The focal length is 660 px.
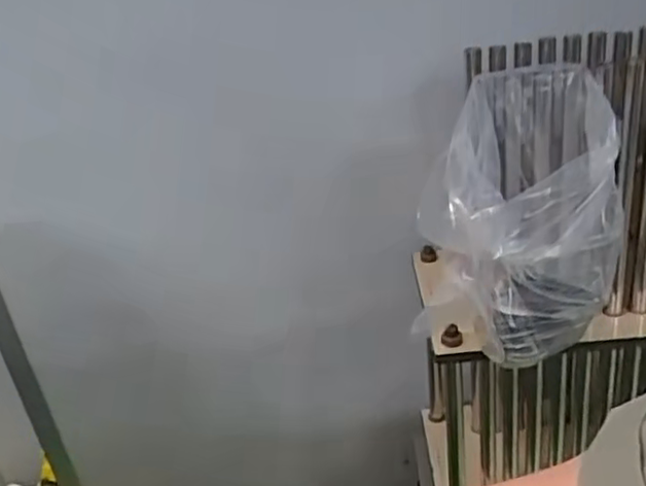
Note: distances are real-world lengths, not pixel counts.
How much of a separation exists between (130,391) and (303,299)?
34.9 centimetres

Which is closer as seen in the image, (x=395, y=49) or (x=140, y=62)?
(x=140, y=62)

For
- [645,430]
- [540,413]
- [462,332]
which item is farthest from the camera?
[540,413]

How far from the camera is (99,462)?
1.206m

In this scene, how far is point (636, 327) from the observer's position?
79.6cm

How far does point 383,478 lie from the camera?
128.3 cm

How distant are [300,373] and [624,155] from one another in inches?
26.42

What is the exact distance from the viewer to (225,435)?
119.7cm

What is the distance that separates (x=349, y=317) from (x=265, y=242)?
23.8 centimetres

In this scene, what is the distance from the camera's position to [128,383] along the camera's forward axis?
3.702ft

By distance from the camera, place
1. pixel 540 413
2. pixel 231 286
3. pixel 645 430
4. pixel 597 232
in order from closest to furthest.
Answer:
pixel 645 430
pixel 597 232
pixel 540 413
pixel 231 286

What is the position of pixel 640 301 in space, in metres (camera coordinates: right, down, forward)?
(0.373, 0.068, 0.779)

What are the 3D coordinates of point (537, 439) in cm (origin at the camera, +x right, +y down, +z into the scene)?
(29.2, 26.7, 90.3)

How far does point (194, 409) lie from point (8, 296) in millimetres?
366

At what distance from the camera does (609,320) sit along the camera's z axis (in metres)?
0.789

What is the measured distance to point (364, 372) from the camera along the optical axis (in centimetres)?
118.5

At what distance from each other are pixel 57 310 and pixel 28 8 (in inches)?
19.81

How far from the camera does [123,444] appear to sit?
119.5 centimetres

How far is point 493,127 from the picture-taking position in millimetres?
665

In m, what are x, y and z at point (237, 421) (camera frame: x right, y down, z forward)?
(-0.154, 0.321, 1.190)

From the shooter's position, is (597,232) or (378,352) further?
(378,352)

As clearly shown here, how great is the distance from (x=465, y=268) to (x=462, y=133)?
0.153m
